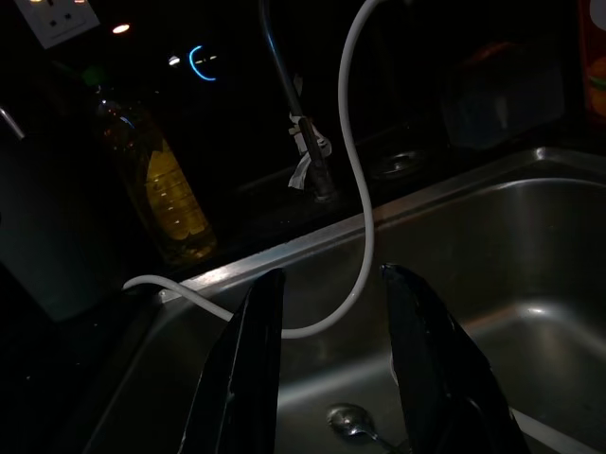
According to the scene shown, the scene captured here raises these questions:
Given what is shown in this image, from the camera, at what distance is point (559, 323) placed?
1.428 ft

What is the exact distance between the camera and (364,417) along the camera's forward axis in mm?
450

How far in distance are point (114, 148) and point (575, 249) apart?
0.54 metres

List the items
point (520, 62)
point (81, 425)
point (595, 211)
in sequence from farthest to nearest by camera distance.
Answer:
1. point (520, 62)
2. point (595, 211)
3. point (81, 425)

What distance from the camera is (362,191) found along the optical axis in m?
0.45

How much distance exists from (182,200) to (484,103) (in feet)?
1.27

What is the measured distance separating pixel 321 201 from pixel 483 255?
0.21m

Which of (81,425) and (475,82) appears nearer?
(81,425)

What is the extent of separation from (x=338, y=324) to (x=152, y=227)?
0.903 feet

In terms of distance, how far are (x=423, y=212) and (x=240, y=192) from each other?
261mm

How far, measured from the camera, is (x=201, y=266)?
49.2 cm

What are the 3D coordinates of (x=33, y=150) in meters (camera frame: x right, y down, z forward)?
(-0.303, -0.080, 0.428)

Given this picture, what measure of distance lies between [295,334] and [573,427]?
0.29m

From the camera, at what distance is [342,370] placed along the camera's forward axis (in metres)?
0.49

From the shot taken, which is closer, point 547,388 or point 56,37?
point 547,388

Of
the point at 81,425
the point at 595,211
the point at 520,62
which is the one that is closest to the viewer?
the point at 81,425

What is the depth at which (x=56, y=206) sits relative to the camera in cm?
43.9

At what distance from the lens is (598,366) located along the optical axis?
386mm

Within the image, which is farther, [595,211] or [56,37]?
[56,37]

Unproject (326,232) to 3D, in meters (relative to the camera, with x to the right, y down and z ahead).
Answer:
(0.030, 0.013, 0.471)

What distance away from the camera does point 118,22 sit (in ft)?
1.56

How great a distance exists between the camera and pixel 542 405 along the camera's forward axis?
382mm

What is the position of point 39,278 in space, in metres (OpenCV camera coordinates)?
(-0.307, 0.067, 0.441)
